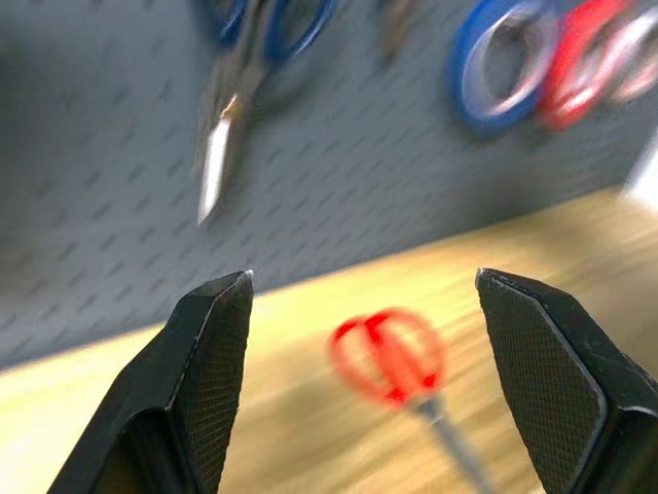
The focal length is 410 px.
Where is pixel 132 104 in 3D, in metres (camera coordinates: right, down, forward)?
(-0.116, -0.086, 0.239)

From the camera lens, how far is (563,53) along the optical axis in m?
0.347

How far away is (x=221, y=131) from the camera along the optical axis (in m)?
0.235

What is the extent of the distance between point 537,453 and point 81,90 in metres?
0.262

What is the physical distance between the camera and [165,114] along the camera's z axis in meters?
0.250

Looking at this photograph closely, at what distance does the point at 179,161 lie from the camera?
0.271 meters

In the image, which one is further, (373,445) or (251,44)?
(373,445)

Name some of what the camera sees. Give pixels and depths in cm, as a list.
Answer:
- scissors [391, 355]: 32.7 cm

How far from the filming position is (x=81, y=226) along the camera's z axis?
0.266 m

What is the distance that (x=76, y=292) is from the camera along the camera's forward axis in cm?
29.2

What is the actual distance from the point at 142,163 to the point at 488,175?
0.350 m

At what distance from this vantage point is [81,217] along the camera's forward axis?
0.263 metres

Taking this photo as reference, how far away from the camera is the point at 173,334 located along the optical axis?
0.235 feet

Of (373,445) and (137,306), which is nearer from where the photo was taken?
(373,445)

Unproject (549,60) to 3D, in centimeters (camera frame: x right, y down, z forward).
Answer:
(19.4, -16.6, 35.2)

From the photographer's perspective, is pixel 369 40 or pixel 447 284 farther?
pixel 447 284

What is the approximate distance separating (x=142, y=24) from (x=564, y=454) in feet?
0.853

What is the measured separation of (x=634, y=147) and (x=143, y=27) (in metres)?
0.664
